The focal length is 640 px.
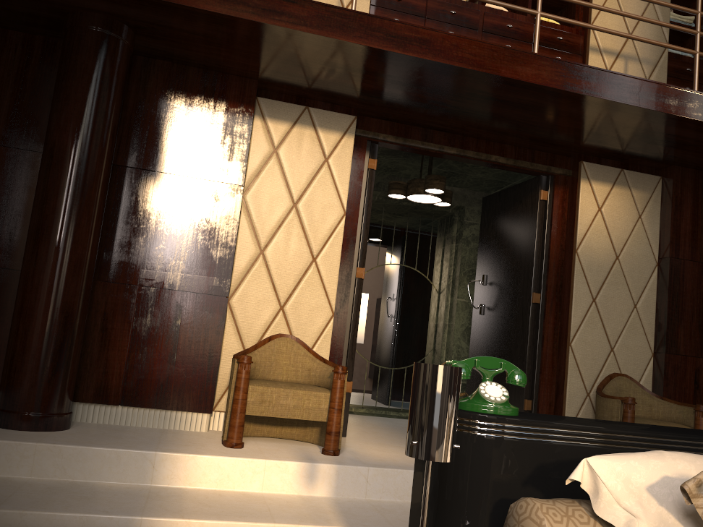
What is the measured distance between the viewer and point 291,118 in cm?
368

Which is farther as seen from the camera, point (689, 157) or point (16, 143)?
point (689, 157)

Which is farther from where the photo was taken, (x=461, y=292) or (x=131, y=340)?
(x=461, y=292)

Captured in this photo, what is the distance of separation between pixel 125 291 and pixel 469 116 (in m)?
2.15

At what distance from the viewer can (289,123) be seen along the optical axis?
3676mm

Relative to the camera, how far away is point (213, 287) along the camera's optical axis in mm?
3383

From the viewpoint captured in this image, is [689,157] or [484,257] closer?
[689,157]

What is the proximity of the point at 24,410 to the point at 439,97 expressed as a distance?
2.56 m

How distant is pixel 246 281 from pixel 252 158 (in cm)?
69

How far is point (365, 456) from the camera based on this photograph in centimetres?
311

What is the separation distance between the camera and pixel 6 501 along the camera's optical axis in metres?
2.17

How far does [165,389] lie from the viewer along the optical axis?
3.28m

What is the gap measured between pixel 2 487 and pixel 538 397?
2.97m

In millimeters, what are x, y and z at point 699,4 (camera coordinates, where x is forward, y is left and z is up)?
(3584, -1942, 1444)

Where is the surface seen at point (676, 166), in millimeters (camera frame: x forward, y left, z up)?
(4169, -2111, 629)

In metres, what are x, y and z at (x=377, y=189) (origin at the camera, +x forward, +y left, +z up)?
(5.46, -0.22, 0.63)

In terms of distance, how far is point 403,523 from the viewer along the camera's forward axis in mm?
2473

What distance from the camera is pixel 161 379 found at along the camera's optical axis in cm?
328

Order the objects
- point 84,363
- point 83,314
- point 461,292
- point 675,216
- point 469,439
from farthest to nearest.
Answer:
point 461,292, point 675,216, point 84,363, point 83,314, point 469,439

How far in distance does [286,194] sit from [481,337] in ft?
6.23

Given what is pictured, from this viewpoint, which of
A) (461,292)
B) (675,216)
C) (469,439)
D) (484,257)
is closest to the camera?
(469,439)

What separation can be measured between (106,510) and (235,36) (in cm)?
215

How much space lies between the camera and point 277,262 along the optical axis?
3.57 m
